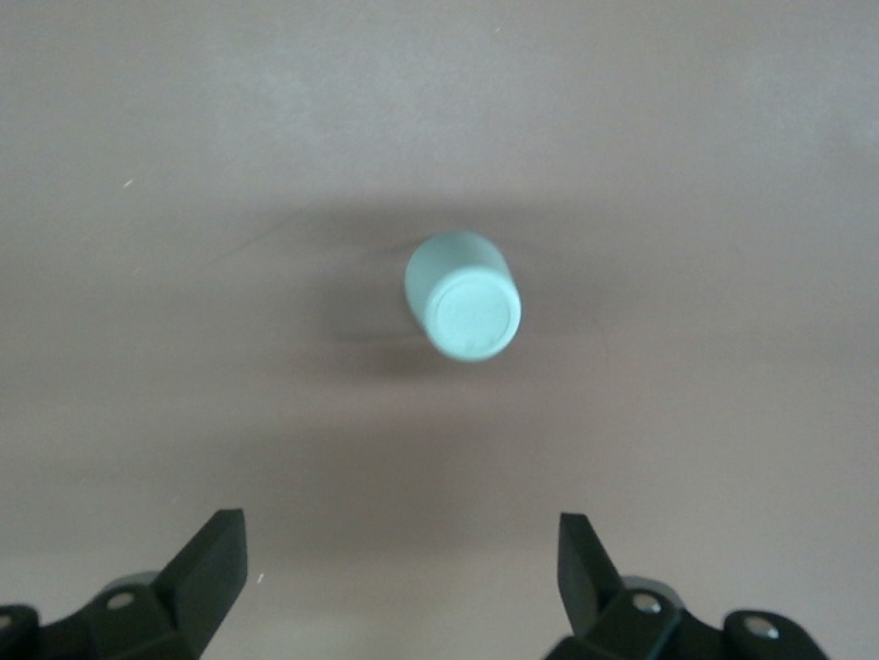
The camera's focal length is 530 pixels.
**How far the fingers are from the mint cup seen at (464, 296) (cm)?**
16.2 centimeters.

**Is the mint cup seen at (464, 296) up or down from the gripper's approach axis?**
Up.

